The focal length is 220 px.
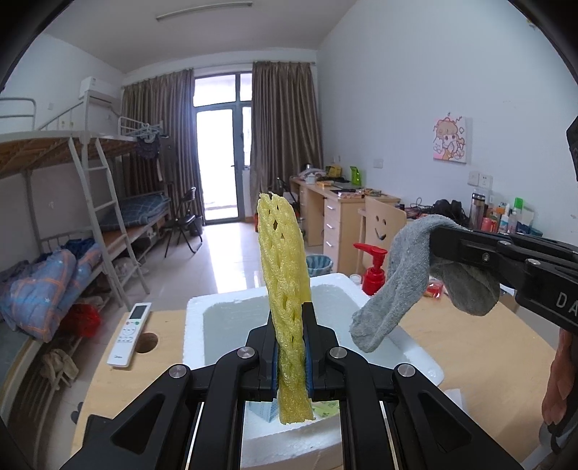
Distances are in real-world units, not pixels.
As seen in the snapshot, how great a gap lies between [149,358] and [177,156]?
133.78 inches

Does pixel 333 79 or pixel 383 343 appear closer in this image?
pixel 383 343

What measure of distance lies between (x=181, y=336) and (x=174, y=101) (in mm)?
3636

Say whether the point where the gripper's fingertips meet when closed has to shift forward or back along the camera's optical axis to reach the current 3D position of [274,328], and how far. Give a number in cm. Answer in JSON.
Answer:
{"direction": "back", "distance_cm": 4.1}

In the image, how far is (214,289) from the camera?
1808mm

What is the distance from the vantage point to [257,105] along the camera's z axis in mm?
2847

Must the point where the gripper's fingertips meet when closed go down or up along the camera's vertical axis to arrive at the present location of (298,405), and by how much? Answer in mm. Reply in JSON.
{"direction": "down", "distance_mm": 38}

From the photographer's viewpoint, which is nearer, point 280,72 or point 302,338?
point 302,338

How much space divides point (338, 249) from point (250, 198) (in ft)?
7.078

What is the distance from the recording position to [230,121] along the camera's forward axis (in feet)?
9.911

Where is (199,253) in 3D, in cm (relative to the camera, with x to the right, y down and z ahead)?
(-108.8, 2.1, 249.5)

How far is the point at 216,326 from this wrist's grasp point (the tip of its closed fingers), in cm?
10.6

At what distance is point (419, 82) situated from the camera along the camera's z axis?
1038 mm

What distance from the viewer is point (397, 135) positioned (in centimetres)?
149.4

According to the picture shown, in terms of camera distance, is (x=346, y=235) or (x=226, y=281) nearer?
(x=346, y=235)

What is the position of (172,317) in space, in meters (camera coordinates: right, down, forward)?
(-0.251, 0.139, 0.409)

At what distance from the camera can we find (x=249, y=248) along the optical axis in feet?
8.515

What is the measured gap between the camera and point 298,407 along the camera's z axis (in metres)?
0.087

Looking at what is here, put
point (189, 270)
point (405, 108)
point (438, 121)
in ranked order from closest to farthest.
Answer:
point (438, 121), point (405, 108), point (189, 270)

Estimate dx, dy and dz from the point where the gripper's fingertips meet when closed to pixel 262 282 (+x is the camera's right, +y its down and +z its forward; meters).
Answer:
(-0.244, 0.233, 1.771)

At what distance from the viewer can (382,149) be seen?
68.58 inches

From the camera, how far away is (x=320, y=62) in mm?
2515

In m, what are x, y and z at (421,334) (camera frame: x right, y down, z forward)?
(0.245, 0.155, 0.345)

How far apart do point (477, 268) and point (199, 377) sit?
0.476 feet

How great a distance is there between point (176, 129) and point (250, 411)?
3.646 m

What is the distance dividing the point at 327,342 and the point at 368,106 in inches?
93.74

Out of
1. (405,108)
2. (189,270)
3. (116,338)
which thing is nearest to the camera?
(116,338)
